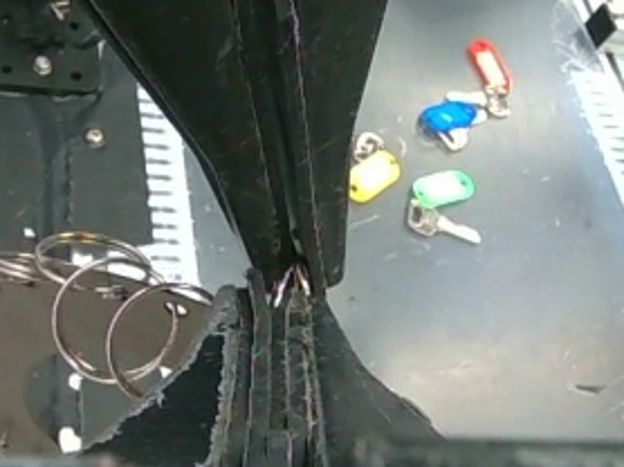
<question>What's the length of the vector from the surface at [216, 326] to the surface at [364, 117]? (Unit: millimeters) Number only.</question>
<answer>492</answer>
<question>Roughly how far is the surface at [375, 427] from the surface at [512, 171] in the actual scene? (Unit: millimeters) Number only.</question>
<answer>564</answer>
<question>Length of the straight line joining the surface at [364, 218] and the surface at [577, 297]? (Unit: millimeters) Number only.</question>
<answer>157</answer>
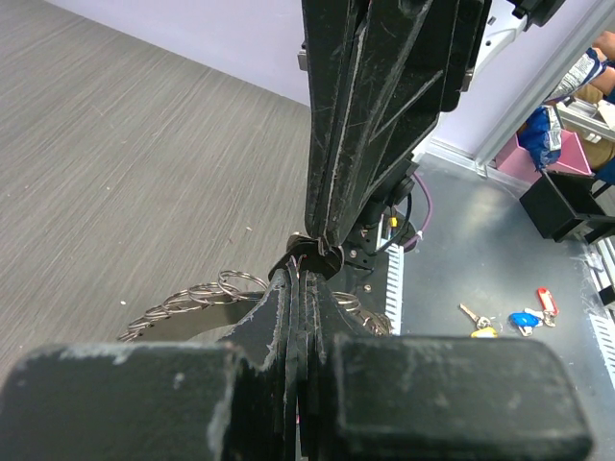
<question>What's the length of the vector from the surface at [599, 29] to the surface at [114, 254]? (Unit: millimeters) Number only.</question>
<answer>781</answer>
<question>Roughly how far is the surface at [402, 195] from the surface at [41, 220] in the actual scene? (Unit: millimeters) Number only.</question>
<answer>443</answer>
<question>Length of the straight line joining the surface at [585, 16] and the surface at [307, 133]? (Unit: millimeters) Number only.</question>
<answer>479</answer>
